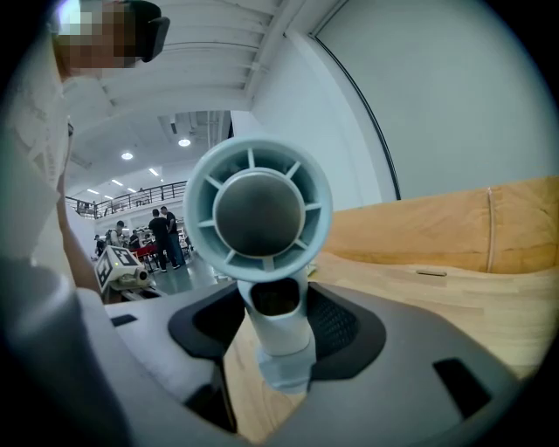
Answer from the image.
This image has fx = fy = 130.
From pixel x=297, y=177 to the fan near x=258, y=209 it is 2.8 cm.
The picture puts the fan near x=258, y=209 at a depth of 5.8 cm.
Between pixel x=370, y=178 and pixel x=395, y=264, the one lying at greater depth is pixel x=370, y=178.
The direct distance between pixel x=395, y=264 and pixel x=226, y=127 works out to 578.7 cm.
